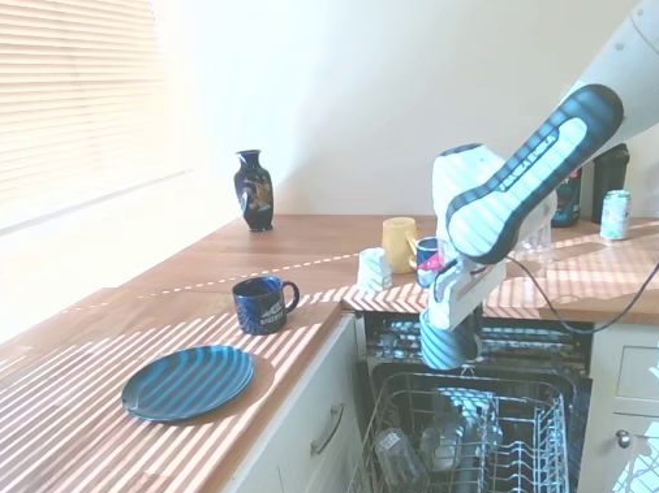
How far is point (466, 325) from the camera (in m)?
0.84
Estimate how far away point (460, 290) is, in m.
0.79
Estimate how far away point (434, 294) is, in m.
0.75
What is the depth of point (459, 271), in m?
0.79
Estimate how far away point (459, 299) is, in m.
0.78
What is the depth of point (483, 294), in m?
0.85
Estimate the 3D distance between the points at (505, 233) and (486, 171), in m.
0.14
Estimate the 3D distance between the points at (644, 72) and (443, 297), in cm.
37.2
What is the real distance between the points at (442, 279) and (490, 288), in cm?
14.3
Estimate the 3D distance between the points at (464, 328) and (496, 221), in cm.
27.6
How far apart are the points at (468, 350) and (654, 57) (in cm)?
51.2
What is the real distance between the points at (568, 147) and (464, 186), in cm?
19.5
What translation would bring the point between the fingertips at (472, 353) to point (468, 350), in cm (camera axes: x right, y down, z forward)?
-0.9, -0.6, -1.3
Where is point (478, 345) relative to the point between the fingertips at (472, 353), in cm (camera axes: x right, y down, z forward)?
0.9, -1.4, -0.8
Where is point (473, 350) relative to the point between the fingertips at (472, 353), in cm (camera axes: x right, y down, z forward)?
-0.2, -0.7, -2.1
